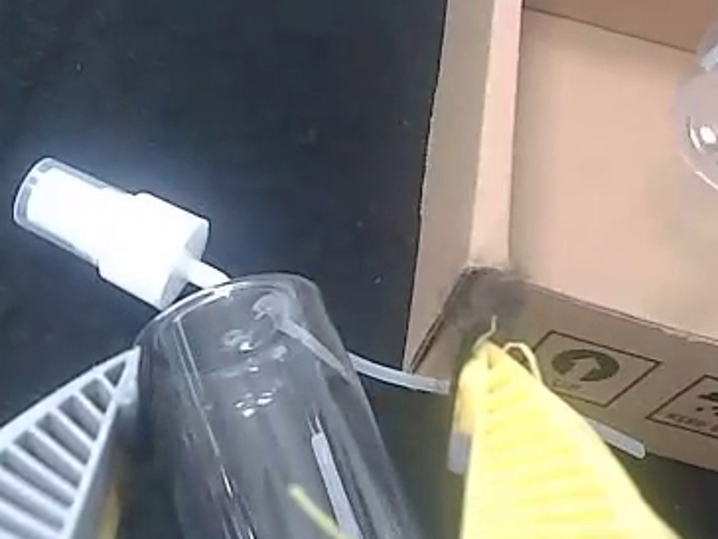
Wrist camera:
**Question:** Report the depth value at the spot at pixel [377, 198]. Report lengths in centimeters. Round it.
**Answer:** About 25 cm

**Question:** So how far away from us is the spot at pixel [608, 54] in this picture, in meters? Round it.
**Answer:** About 0.31 m

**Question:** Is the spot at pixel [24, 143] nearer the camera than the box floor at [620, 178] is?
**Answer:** Yes

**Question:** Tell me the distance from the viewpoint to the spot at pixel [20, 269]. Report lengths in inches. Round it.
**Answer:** About 8 in

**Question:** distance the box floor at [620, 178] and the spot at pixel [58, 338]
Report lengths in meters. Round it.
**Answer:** About 0.17 m

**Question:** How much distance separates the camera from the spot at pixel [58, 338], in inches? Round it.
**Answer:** About 8 in

